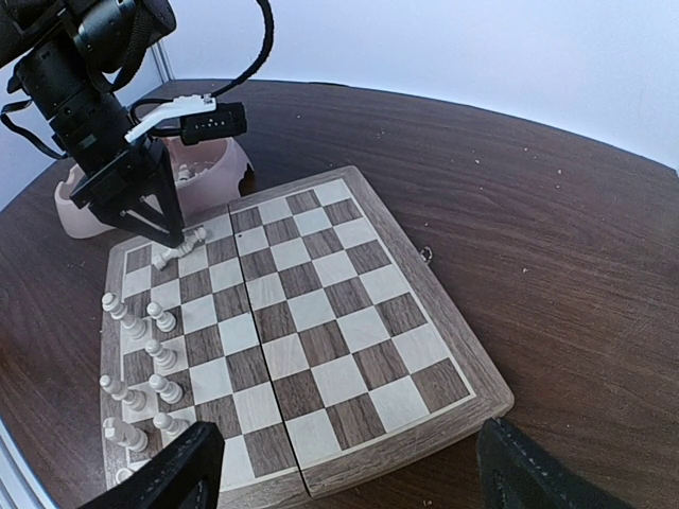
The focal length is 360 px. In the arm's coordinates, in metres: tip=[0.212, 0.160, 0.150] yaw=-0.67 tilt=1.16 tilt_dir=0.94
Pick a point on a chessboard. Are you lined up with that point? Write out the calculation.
Chessboard: at (335, 366)
Going straight down, the gripper lands at: (369, 488)
Error right in the image ≈ -0.020 m
Error up in the image ≈ 0.081 m
Image right, in the arm's axes = (cos(yaw), sin(yaw)) = (cos(-0.67), sin(-0.67)) = (0.784, -0.621)
Image up, in the arm's axes = (-sin(yaw), cos(yaw)) = (0.621, 0.784)
Move = error right × image right + error up × image up = -0.020 × (0.784, -0.621) + 0.081 × (0.621, 0.784) = (0.035, 0.076) m
Goal = tip + move = (0.212, 0.160) + (0.035, 0.076) = (0.247, 0.236) m
Distance to move = √(0.035² + 0.076²) = 0.084 m
Lined up (within 0.02 m)? 0.084 ≥ 0.02, so no
